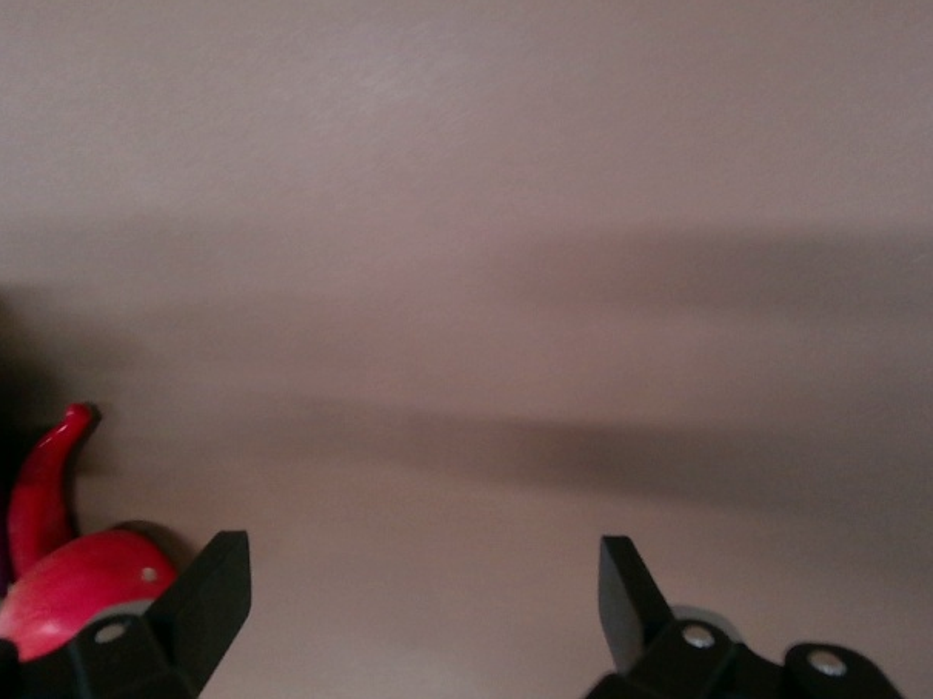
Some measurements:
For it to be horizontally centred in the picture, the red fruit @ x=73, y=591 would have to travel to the right.
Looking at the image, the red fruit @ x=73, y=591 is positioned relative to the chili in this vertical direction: down.
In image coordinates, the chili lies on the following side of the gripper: left.
